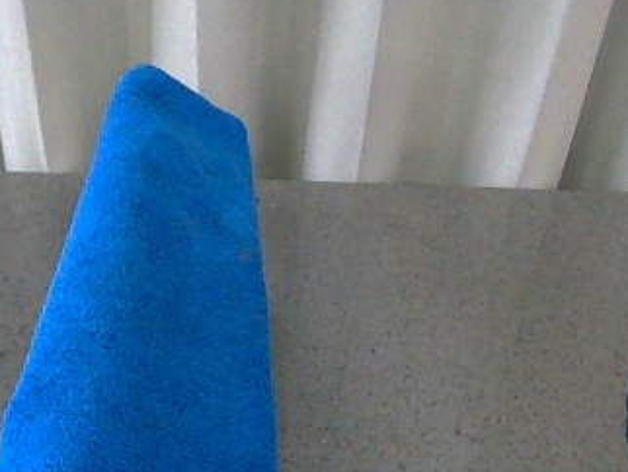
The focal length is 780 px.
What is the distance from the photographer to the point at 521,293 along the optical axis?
603 millimetres

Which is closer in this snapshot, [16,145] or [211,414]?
[211,414]

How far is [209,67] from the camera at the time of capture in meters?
0.640

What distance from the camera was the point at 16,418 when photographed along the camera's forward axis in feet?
0.876

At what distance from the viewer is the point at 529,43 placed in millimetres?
660

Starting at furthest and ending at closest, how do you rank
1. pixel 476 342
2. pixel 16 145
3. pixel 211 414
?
pixel 16 145 > pixel 476 342 > pixel 211 414

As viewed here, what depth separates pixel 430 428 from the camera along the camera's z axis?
0.472 metres

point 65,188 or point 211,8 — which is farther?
point 65,188

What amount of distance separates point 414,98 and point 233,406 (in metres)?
0.443

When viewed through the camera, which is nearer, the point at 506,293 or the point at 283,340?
the point at 283,340

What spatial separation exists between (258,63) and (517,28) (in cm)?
21.7

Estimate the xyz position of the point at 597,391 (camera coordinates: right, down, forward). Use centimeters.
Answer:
(17.9, 9.8, 51.7)

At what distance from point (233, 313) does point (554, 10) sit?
429mm

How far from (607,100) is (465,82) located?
13.3cm

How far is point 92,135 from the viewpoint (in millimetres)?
693

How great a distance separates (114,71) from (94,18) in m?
0.050

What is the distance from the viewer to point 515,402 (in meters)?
0.499

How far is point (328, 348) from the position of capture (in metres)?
0.525

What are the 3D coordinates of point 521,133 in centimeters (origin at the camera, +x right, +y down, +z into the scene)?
(17.9, -9.0, 69.8)

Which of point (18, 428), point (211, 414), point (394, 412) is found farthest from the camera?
point (394, 412)

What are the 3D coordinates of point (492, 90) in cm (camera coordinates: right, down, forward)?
(15.4, -12.7, 69.6)

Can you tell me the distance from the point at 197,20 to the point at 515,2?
0.261 metres

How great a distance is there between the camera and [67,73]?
0.642m
